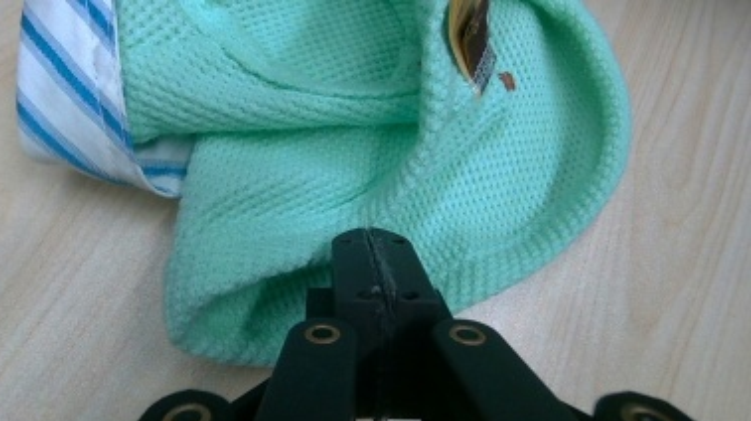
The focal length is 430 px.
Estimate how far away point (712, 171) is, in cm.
14.5
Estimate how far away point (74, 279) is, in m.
0.107
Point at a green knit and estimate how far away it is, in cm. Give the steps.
Location: (306, 149)
Endpoints: (183, 183), (614, 183)
Span in the image = 614 − 183 = 431 px
Actual span ≈ 10.8 cm
Distance = focal length × actual span ÷ span in the image = 430 × 10.8 ÷ 431 = 10.8 cm
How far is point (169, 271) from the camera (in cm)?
8.5
